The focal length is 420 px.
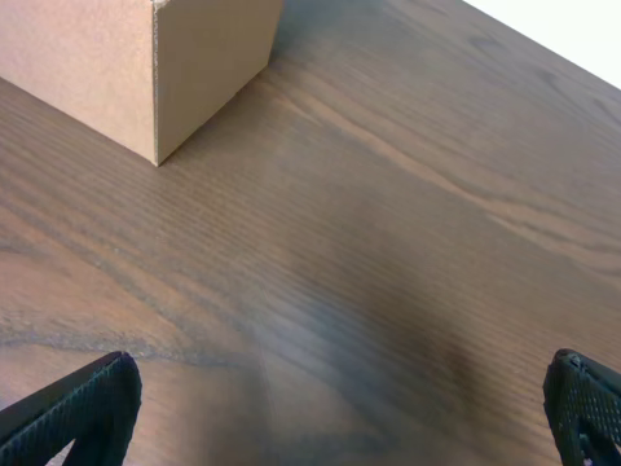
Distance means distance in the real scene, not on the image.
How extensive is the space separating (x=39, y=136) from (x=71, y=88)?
35 mm

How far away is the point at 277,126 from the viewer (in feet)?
0.966

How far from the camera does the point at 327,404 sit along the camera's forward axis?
0.202 metres

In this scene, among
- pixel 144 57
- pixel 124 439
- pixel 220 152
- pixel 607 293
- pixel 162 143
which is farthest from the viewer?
pixel 607 293

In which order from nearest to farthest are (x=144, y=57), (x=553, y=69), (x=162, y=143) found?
(x=144, y=57) → (x=162, y=143) → (x=553, y=69)

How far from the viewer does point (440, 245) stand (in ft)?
0.907

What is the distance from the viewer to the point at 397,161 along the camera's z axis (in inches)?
12.20

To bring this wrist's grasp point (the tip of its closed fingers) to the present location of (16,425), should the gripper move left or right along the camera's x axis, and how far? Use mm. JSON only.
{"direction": "left", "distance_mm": 51}

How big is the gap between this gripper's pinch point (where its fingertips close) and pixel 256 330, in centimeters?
12.3

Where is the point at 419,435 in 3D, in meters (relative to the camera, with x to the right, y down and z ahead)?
(0.055, 0.101, 0.205)

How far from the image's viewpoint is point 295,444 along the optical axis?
7.43 inches

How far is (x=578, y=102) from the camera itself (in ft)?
1.473

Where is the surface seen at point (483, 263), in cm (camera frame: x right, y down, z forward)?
(11.8, 2.1, 27.8)

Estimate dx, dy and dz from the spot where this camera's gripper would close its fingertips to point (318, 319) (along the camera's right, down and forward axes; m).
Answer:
(-0.001, 0.011, 0.130)

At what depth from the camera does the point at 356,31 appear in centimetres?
39.4

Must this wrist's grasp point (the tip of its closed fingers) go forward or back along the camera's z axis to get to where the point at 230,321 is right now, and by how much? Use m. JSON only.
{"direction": "forward", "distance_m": 0.117}

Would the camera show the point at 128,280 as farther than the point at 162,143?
No

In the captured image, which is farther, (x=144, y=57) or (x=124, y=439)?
(x=144, y=57)

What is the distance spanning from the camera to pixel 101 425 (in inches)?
3.46

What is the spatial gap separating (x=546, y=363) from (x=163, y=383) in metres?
0.218

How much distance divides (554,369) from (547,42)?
1.828 feet

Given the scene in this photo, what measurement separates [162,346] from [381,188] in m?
0.171

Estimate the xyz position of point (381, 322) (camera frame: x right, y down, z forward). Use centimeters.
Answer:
(4.0, 5.0, 23.3)

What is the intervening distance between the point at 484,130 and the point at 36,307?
349 mm

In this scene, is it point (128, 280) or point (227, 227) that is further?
point (227, 227)

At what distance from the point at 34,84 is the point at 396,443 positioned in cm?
27.3

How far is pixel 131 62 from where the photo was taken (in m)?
0.195
